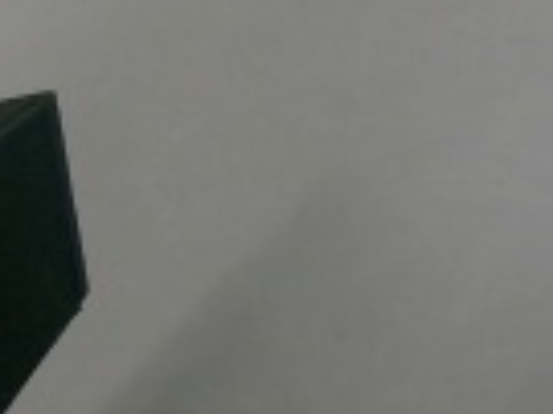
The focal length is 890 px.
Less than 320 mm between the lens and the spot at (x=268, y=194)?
Yes

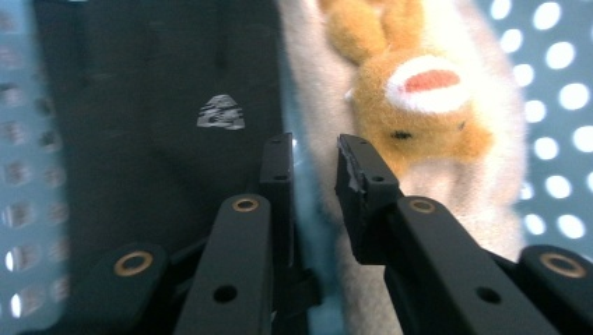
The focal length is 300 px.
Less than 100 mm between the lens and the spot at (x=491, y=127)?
No

